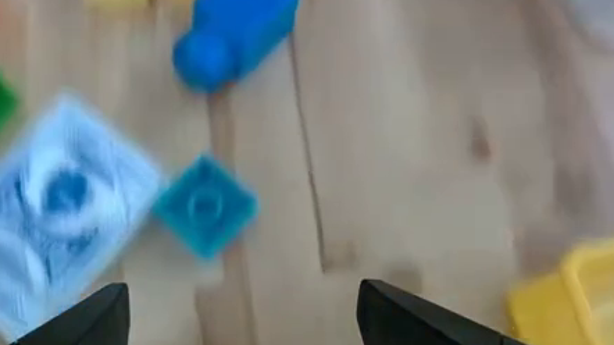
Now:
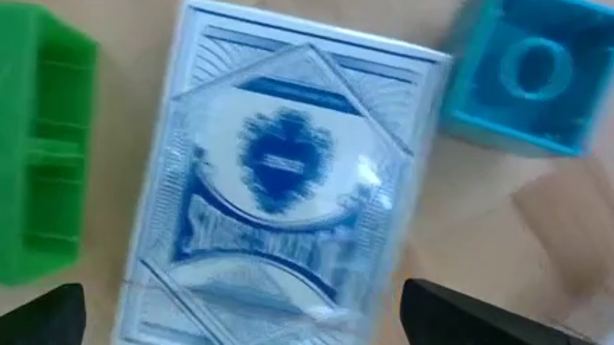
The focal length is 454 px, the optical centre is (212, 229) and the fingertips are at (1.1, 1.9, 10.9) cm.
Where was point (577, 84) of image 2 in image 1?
[224, 214]
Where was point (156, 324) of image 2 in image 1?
out of view
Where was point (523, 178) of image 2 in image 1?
[205, 278]
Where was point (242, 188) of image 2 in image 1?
[37, 198]
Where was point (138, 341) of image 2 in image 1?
out of view
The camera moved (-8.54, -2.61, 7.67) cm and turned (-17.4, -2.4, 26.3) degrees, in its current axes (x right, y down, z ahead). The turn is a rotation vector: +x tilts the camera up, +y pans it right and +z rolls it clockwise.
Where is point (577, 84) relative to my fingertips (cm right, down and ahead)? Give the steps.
Same point in image 1: (224, 214)
Lens distortion: small
Without the rotation = (224, 214) rotated by (17.4, 2.4, -26.3) degrees = (203, 66)
Parallax in x = 203 - 577 = -374 px
Pixels from centre = 203 - 212 = -9 px
Depth = (focal length × move right - pixels from centre × move ahead) / parallax = (454 × (-8.54) - (-9) × 7.67) / (-374) = (-3877.16 - (-69.03)) / (-374) = -3808.13 / (-374) = 10.2 cm
Right of the camera = (x - centre x) × depth / focal length = (577 - 212) × 10.2 / 454 = 8.2 cm
Down from the camera = (y - centre y) × depth / focal length = (84 - 229) × 10.2 / 454 = -3.3 cm
Offset = (right, down, depth) - fingertips = (8.2, -3.3, 10.2) - (1.1, 1.9, 10.9) = (7.1, -5.2, -0.7) cm
If I closed now, would that point be between the fingertips? no
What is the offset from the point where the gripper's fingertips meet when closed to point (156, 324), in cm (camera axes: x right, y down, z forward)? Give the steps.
Same point in image 1: out of view, so can't triangulate
Depth by eye ≈ 11.9 cm
Right of the camera = (x - centre x) × depth / focal length = (156 - 212) × 11.9 / 454 = -1.5 cm
Down from the camera = (y - centre y) × depth / focal length = (324 - 229) × 11.9 / 454 = 2.5 cm
Offset = (right, down, depth) - fingertips = (-1.5, 2.5, 11.9) - (1.1, 1.9, 10.9) = (-2.6, 0.6, 1.0) cm
If I closed now, would that point be between the fingertips? maybe
